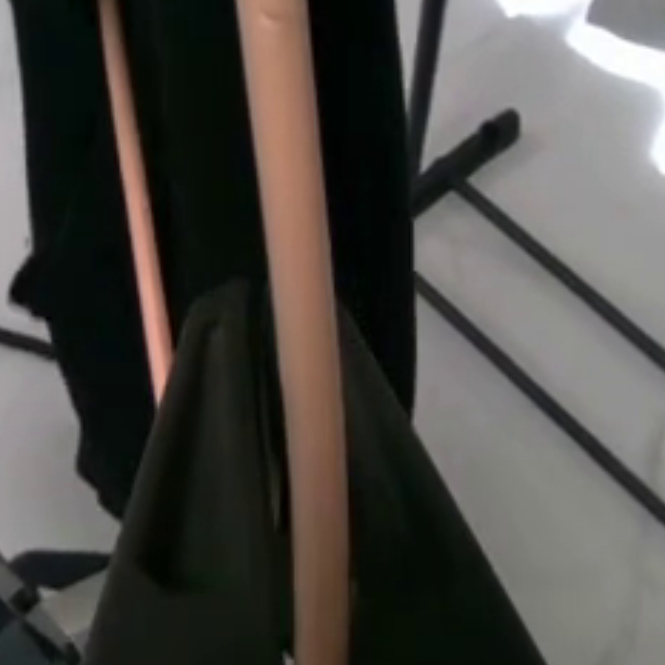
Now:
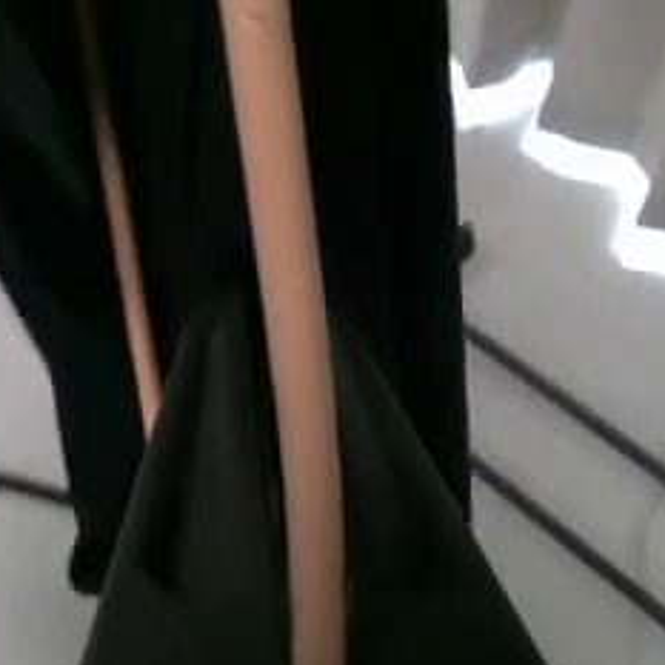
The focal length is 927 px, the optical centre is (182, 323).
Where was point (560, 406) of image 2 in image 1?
[590, 304]
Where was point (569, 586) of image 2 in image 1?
[579, 483]
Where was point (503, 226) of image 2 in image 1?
[544, 119]
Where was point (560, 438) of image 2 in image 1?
[587, 336]
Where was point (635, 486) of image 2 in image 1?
[657, 390]
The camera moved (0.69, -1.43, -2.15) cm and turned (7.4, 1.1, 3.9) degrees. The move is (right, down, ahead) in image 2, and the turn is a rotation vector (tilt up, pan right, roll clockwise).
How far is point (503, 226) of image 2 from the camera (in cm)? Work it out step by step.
Same point in image 1: (544, 119)
Lens distortion: small
Corrected for the turn = (544, 119) rotated by (-7.4, -1.1, -3.9) degrees = (506, 220)
Disparity in y = 220 − 226 = -6 px, too small to triangulate
Estimated depth ≈ 131.8 cm
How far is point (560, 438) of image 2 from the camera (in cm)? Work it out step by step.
Same point in image 1: (587, 336)
Lens distortion: small
Corrected for the turn = (587, 336) rotated by (-7.4, -1.1, -3.9) degrees = (573, 429)
Disparity in x = 573 − 560 = 13 px
Pixels from centre = 573 − 182 = 391 px
Depth = (focal length × move right − pixels from centre × move ahead) ÷ disparity = (927 × 0.69 − 391 × (-2.15)) ÷ 13 = (639.63 − (-840.65)) ÷ 13 = 1480.28 ÷ 13 = 113.9 cm
